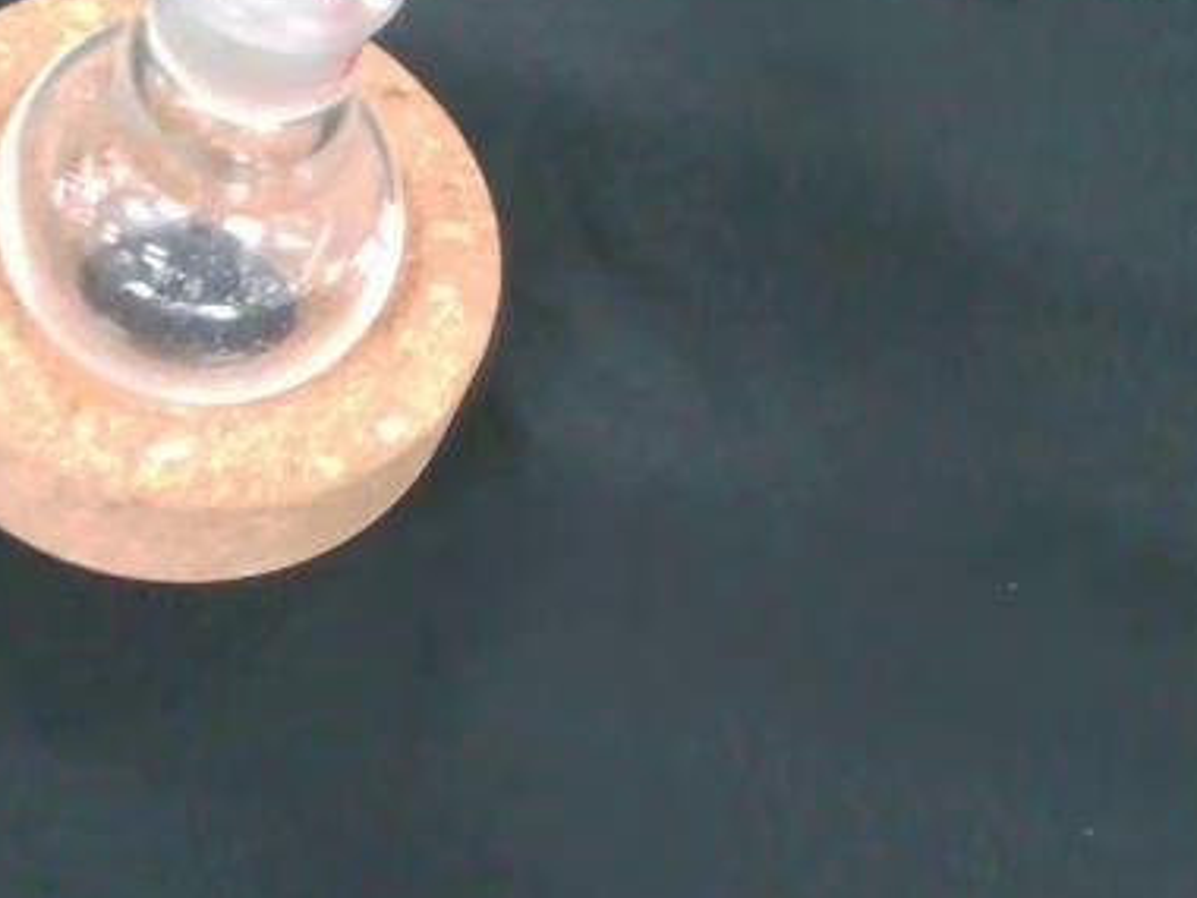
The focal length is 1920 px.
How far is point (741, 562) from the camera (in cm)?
28.8
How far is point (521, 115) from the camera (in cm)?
30.6
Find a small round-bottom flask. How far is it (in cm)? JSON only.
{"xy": [200, 222], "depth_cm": 23.0}
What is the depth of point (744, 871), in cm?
26.9
